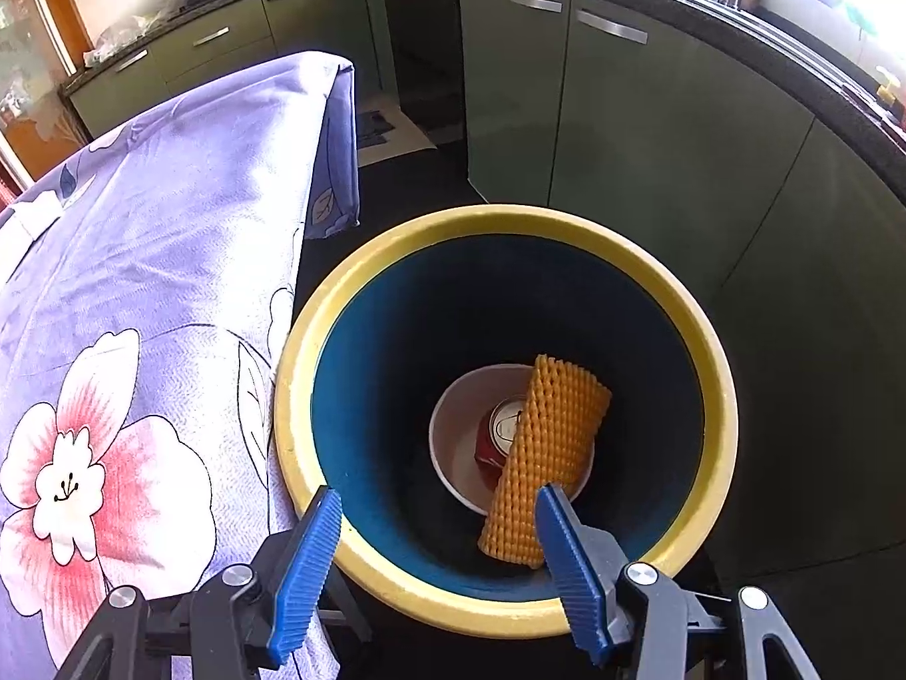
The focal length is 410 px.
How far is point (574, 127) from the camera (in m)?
0.552
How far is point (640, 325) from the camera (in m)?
0.227
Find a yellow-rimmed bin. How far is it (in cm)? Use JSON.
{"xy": [503, 615], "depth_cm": 14.1}
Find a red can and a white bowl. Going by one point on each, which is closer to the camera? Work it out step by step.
Red can: at (500, 431), depth ≈ 29.3 cm
White bowl: at (456, 423), depth ≈ 34.4 cm
Depths: 29.3 < 34.4
Answer: red can
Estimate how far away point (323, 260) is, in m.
1.092
